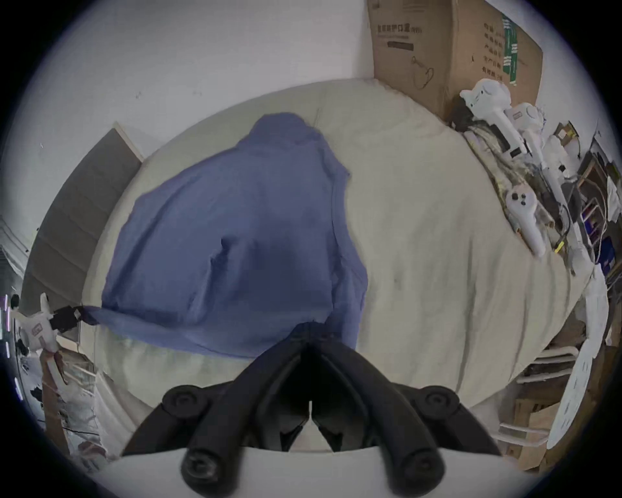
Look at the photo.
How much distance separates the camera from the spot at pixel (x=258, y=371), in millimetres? The depth is 61 mm.
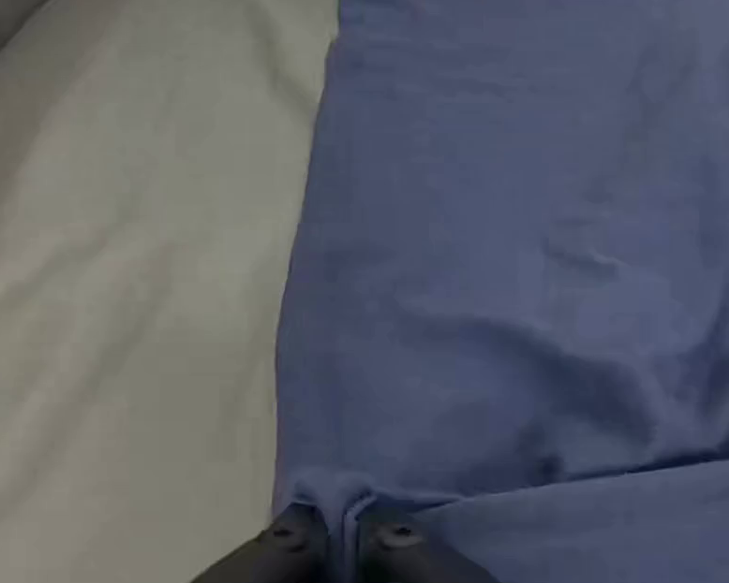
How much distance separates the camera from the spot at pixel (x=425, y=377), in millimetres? The depth is 171 mm.
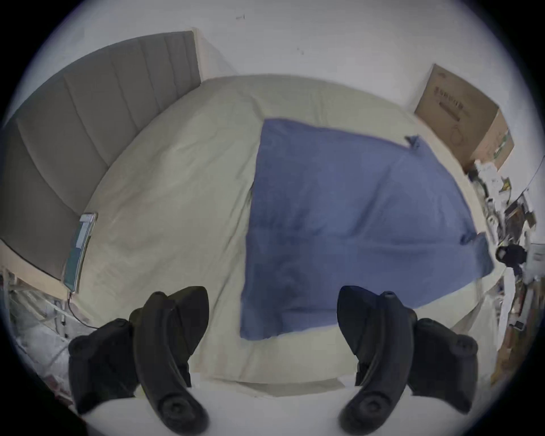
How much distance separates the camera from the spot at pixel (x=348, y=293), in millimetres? The depth is 86 mm.
